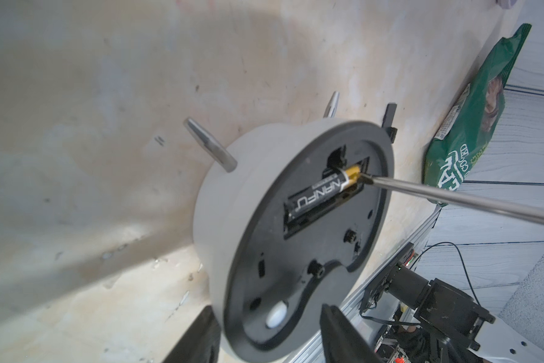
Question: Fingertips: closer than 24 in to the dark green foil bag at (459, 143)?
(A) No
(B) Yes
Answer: (B)

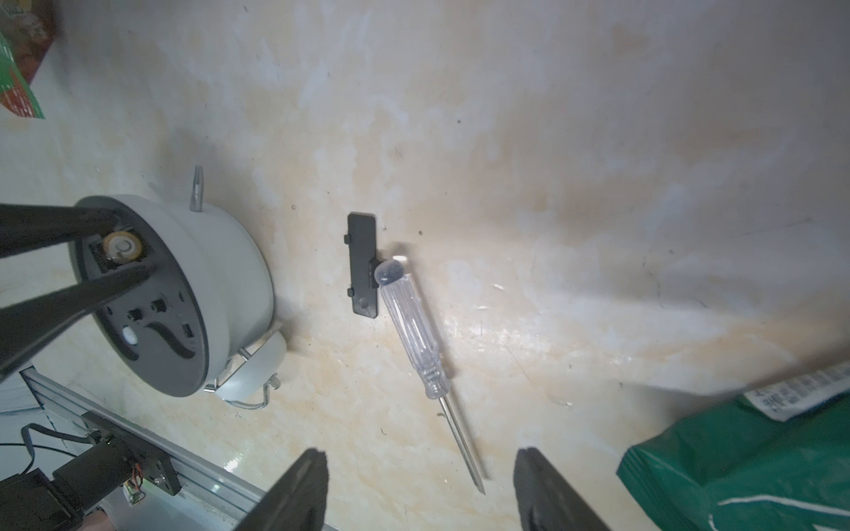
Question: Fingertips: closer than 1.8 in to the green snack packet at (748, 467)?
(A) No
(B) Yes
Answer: (A)

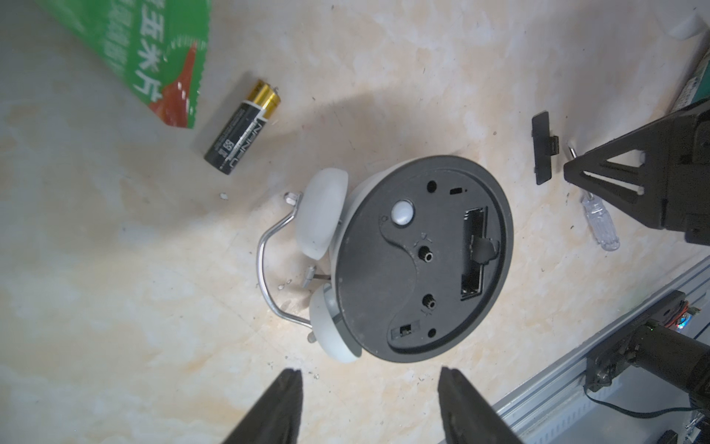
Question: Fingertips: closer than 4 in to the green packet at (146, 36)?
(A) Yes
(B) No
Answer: (B)

